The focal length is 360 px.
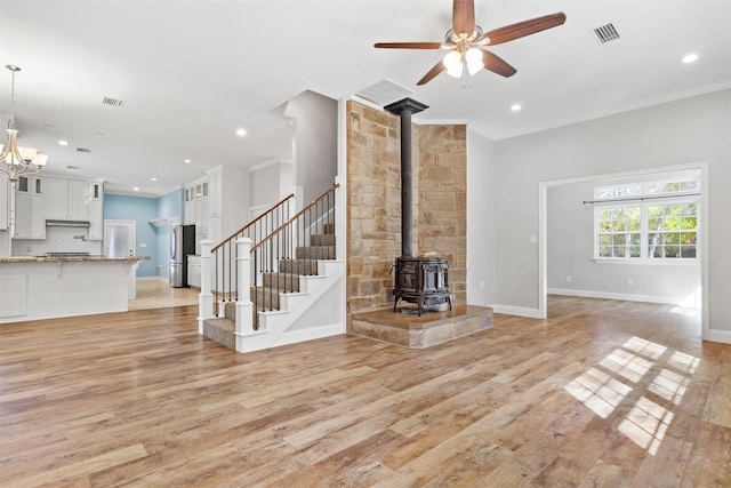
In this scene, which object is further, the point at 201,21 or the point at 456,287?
the point at 456,287

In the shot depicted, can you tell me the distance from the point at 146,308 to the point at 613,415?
7027mm

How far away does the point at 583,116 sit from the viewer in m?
5.24

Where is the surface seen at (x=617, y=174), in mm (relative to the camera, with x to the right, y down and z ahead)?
(3466, -959, 4980)

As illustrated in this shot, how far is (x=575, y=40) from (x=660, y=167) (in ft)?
7.98

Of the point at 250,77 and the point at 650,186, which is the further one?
the point at 650,186

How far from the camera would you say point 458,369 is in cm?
322

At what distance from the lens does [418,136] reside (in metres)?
5.62

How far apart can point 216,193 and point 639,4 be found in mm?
8345

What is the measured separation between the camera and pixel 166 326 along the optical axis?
5.06m

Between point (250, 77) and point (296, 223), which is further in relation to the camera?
point (296, 223)

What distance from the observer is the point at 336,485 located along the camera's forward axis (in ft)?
5.32

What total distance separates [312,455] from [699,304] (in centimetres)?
840

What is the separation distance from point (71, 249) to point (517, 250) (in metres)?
11.2

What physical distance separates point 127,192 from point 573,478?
44.7 ft

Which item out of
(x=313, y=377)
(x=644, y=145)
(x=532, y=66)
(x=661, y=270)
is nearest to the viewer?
(x=313, y=377)

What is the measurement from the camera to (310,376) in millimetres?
3031

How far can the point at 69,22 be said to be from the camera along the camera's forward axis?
3.10m

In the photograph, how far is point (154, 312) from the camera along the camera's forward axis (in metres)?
6.12

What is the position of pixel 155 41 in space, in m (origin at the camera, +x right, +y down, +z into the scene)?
(-1.96, -1.89, 3.39)

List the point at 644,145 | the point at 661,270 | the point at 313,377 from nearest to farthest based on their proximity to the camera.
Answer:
1. the point at 313,377
2. the point at 644,145
3. the point at 661,270

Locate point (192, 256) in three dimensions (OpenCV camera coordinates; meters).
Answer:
(-4.64, 0.34, 9.70)

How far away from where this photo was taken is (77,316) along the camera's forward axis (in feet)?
18.8
